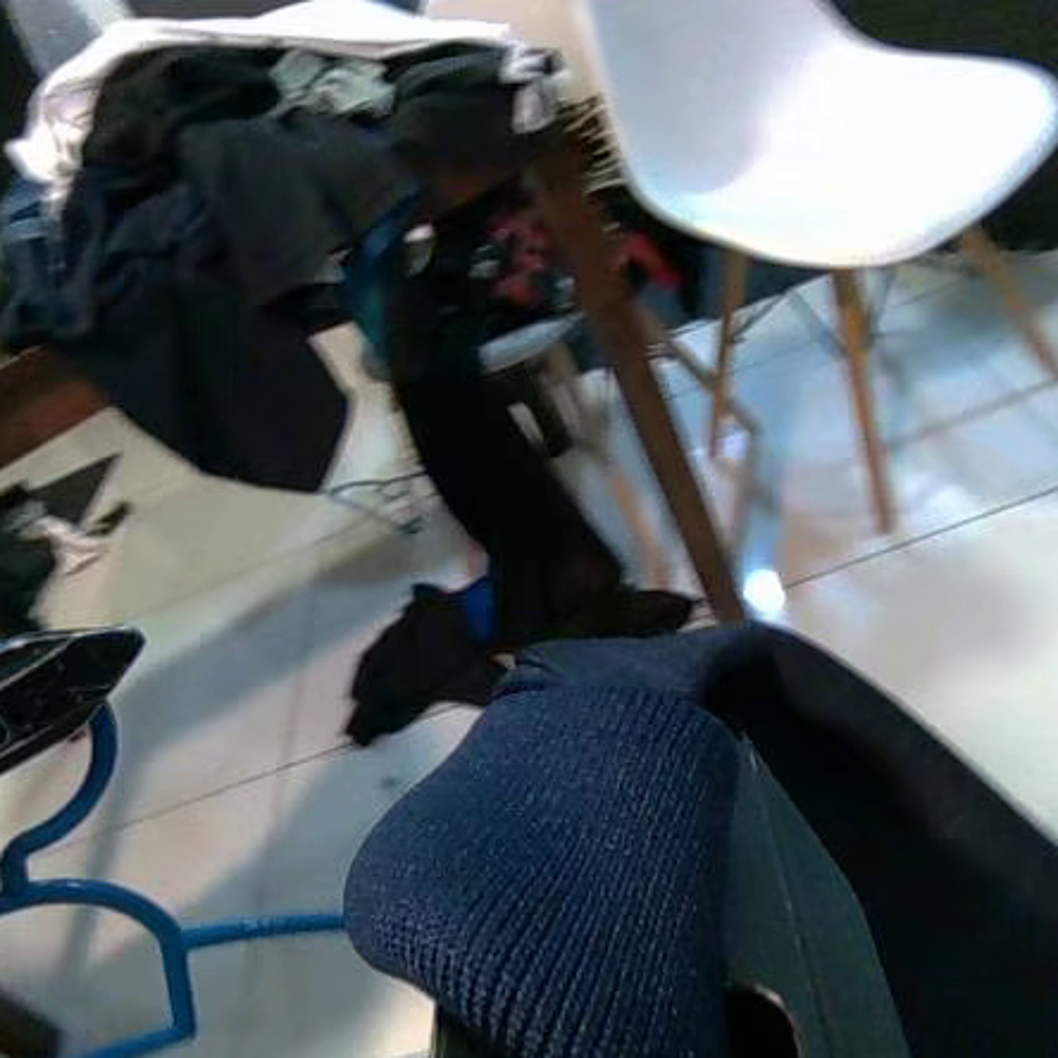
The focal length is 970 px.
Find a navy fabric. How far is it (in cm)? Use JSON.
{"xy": [539, 887], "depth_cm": 6.7}
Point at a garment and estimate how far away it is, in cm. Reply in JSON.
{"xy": [499, 928], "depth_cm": 6.4}
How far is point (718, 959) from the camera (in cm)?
6.7
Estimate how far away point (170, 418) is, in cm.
79.4
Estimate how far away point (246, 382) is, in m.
0.811
